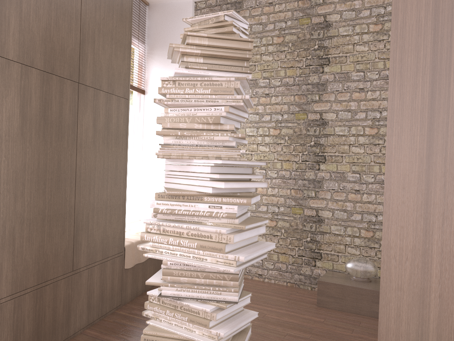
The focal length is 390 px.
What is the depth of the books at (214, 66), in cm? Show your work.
Edge pixels: (179, 64), (249, 70)
Real size: about 39.4 cm
Apparent size = sqrt((249 - 179)^2 + (70 - 64)^2) = 70 px
Distance from the camera = focal length * real size / apparent size = 390 * 39.4 / 70 = 219.5 cm
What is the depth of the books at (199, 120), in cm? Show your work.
Edge pixels: (156, 120), (241, 123)
Real size: about 47.1 cm
Apparent size = sqrt((241 - 156)^2 + (123 - 120)^2) = 85 px
Distance from the camera = focal length * real size / apparent size = 390 * 47.1 / 85 = 216.1 cm
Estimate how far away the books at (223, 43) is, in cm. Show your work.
Edge pixels: (186, 39), (253, 46)
Real size: about 37.2 cm
Apparent size = sqrt((253 - 186)^2 + (46 - 39)^2) = 67 px
Distance from the camera = focal length * real size / apparent size = 390 * 37.2 / 67 = 216.5 cm
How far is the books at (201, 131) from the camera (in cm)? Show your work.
Edge pixels: (156, 133), (237, 132)
Real size: about 44.8 cm
Apparent size = sqrt((237 - 156)^2 + (133 - 132)^2) = 81 px
Distance from the camera = focal length * real size / apparent size = 390 * 44.8 / 81 = 215.7 cm
